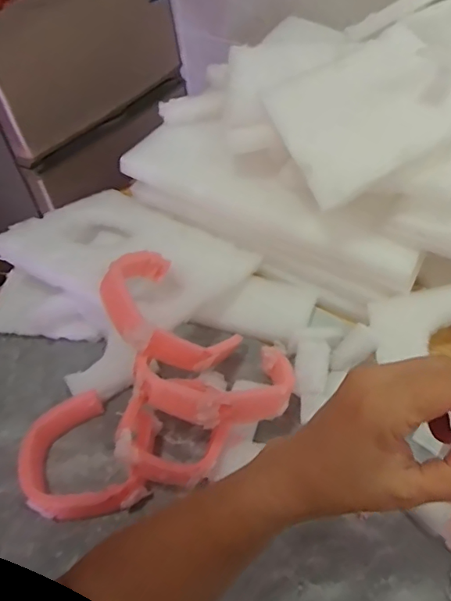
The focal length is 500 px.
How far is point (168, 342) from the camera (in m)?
0.505
